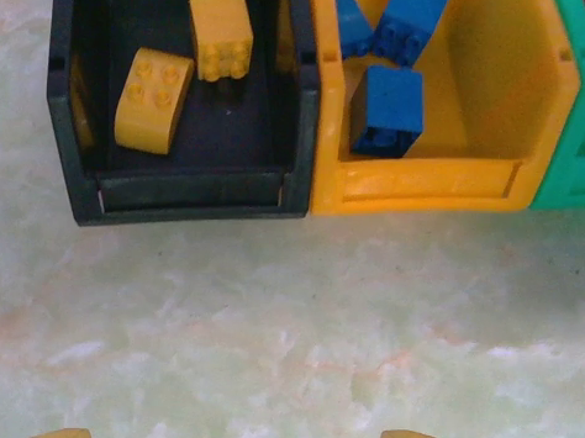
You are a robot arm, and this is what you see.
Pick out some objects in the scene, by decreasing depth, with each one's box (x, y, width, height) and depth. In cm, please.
- yellow toy block: [115, 48, 79, 106], 27.3 cm
- blue toy block: [351, 65, 72, 93], 26.4 cm

